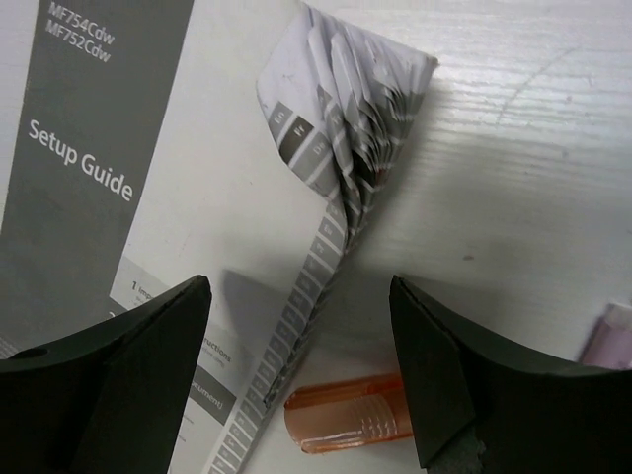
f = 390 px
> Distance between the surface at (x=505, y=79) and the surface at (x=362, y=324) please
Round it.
Around 10 centimetres.
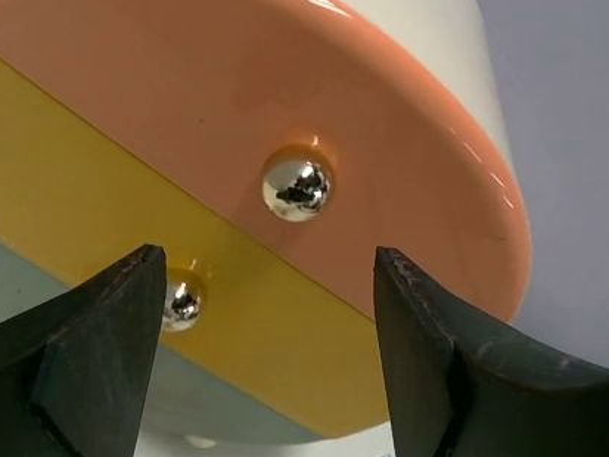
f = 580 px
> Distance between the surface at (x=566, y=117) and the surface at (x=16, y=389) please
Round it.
Around 54 centimetres.
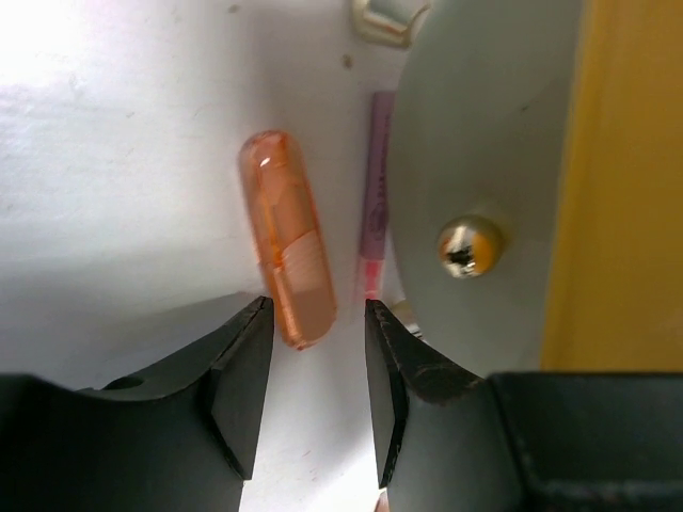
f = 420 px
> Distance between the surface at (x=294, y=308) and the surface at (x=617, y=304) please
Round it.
Around 11 centimetres.
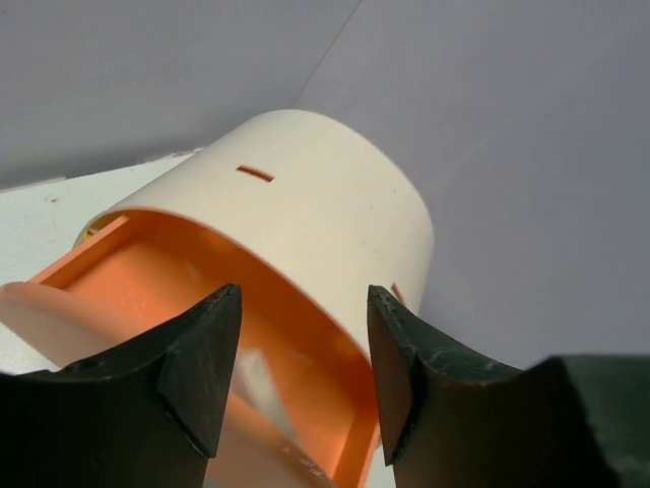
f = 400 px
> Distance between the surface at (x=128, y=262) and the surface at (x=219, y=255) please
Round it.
Around 5 centimetres.
